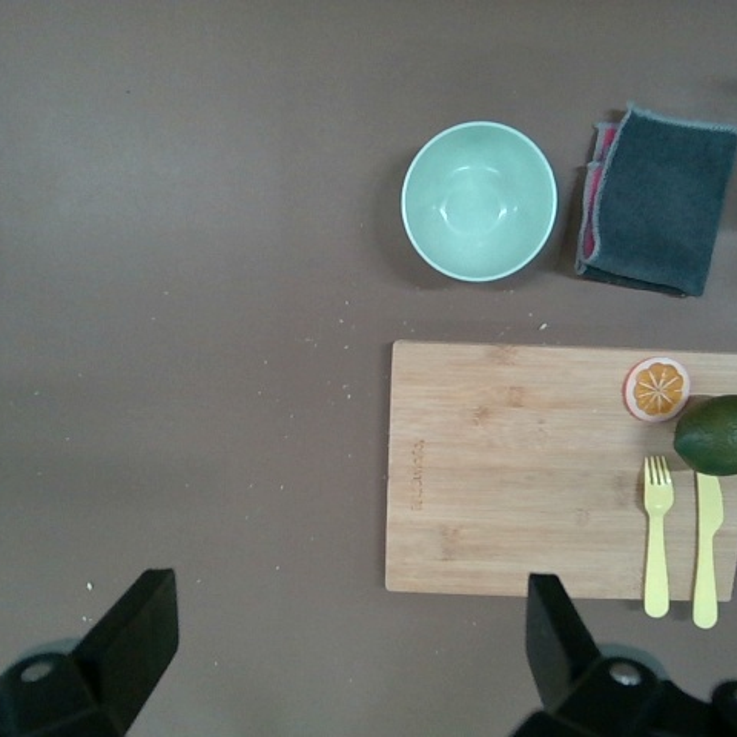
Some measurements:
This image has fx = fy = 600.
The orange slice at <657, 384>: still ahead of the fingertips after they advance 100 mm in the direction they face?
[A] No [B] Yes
[B]
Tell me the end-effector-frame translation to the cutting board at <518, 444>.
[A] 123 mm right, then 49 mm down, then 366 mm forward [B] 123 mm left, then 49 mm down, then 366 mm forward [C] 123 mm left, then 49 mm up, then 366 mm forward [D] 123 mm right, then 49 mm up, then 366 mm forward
[A]
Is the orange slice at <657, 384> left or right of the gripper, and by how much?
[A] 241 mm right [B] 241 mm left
[A]
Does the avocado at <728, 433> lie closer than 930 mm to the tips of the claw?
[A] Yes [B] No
[A]
